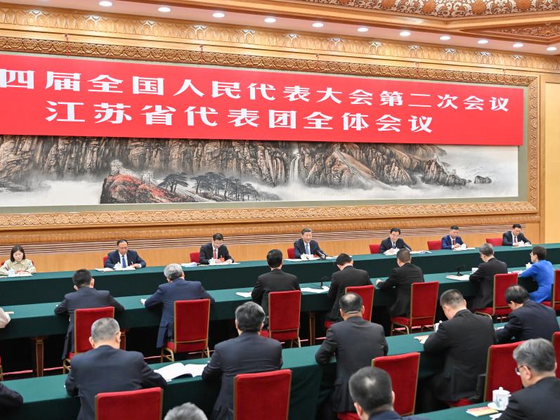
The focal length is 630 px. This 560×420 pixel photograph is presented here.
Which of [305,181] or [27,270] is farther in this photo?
[305,181]

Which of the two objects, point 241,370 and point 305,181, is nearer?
point 241,370

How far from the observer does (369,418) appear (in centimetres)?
239

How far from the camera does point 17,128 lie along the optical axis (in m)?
9.47

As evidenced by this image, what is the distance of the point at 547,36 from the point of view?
12018 mm

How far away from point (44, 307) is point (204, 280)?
2.21 m

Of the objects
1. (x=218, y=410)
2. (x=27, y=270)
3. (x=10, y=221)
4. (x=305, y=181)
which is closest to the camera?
(x=218, y=410)

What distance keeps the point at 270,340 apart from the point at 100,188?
6851 millimetres

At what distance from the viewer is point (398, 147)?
40.0ft

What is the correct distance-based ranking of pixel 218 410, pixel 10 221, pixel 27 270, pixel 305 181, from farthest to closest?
pixel 305 181 → pixel 10 221 → pixel 27 270 → pixel 218 410

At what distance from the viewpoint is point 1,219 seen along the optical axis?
9460 mm

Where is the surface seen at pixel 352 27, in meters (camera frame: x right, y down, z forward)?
(1.27, -3.21, 10.96)

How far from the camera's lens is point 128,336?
21.8 feet

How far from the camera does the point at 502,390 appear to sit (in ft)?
11.1

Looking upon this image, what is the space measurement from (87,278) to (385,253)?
5273 mm

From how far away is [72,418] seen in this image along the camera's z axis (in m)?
3.58

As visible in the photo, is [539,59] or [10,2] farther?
[539,59]

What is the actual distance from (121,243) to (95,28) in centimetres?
368

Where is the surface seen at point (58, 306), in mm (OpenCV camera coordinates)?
(-1977, 864, 5696)

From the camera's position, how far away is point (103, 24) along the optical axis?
9953 millimetres

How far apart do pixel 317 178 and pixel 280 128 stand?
1172 mm

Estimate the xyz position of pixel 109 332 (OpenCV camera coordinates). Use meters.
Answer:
(-0.95, 0.68, 3.54)

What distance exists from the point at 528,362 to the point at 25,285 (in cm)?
601
